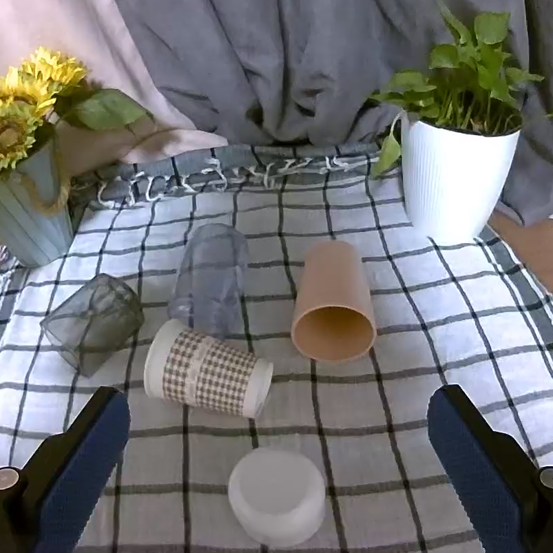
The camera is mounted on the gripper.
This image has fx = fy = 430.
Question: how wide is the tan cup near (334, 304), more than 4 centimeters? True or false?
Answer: true

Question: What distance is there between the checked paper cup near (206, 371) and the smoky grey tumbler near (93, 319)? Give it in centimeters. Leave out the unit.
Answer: 15.1

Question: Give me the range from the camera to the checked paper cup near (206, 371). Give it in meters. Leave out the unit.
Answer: 0.327

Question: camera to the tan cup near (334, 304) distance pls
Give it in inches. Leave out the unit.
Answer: 13.6

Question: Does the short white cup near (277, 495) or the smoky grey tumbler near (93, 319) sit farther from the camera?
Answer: smoky grey tumbler

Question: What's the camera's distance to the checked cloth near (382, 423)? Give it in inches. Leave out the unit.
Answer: 13.3

